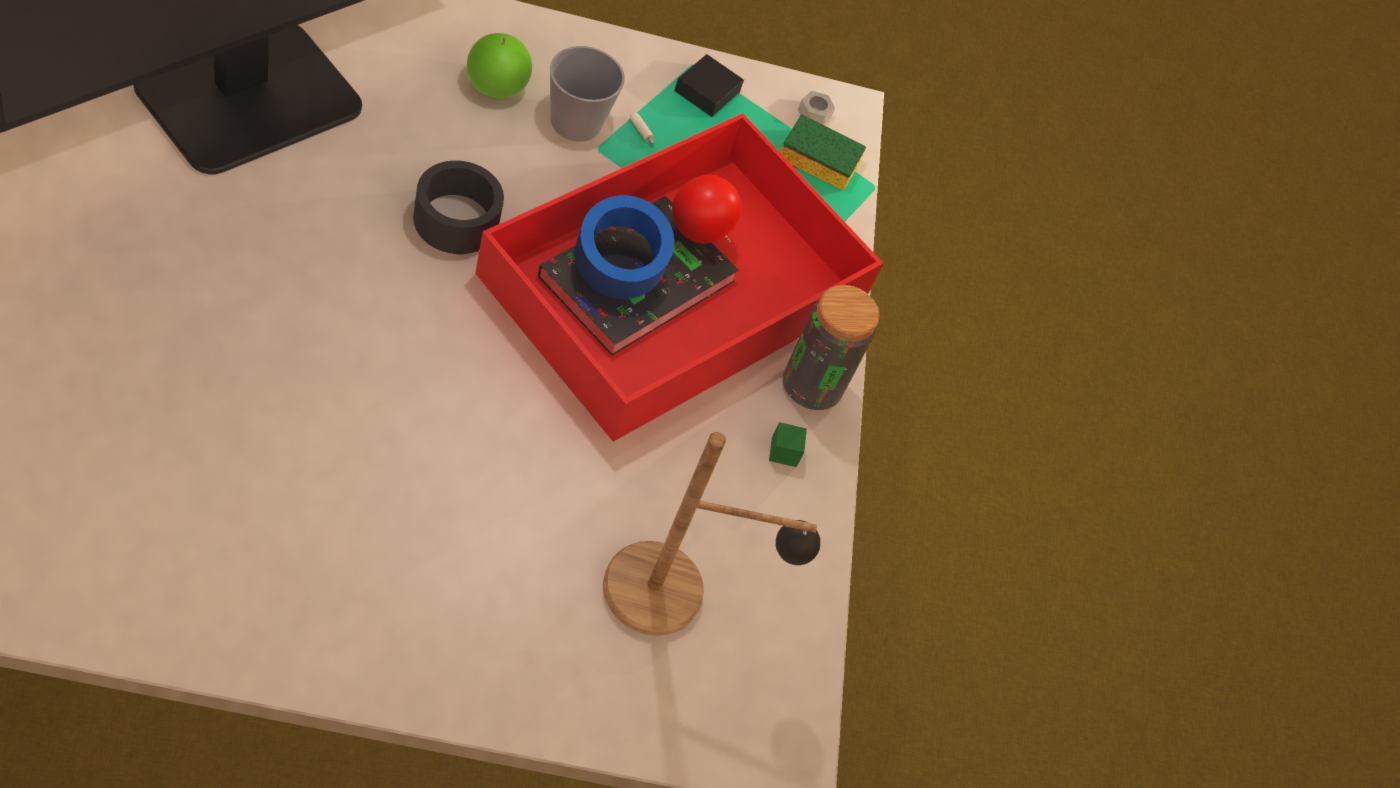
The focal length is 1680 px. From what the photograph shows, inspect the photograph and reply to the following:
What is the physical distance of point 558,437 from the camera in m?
1.79

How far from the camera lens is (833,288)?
179.7cm

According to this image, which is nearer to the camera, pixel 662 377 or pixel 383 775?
pixel 662 377

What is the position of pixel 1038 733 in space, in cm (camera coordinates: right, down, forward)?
(52.2, 52.4, 259.0)

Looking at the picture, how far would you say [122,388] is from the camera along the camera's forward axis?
5.609ft

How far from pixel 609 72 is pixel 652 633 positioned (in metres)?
0.71

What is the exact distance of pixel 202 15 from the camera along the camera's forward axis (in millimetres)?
1797

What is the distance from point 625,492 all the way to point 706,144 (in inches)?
18.55

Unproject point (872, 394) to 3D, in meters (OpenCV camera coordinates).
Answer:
(0.296, 0.001, 2.885)

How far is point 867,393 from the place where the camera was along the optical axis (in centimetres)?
288.4

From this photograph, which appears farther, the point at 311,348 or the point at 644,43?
the point at 644,43

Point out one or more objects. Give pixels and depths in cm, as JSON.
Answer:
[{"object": "monitor", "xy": [191, 101], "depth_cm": 192.4}, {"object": "cube", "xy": [787, 444], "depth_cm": 181.5}]

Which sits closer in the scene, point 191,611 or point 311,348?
point 191,611

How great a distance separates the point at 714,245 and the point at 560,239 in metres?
0.18

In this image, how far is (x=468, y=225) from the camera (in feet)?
6.12

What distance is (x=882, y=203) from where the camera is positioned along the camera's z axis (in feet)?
10.31

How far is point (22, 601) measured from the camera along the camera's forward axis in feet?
5.13

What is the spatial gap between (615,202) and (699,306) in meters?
0.16
